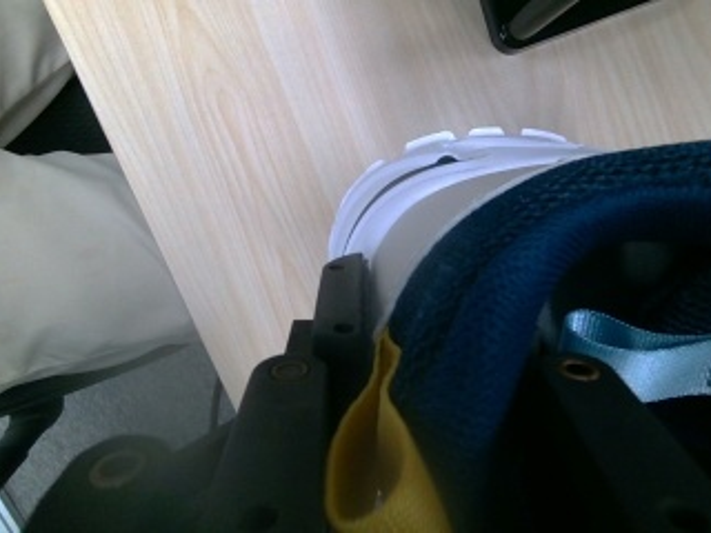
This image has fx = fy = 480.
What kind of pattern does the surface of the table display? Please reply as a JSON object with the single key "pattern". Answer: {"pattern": "wood grain"}
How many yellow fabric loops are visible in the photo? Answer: There is one yellow fabric loop visible.
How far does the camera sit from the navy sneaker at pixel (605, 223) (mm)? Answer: 77 mm
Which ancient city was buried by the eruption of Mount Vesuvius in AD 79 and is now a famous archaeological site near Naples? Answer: Pompeii
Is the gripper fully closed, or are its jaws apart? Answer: Its jaws are apart.
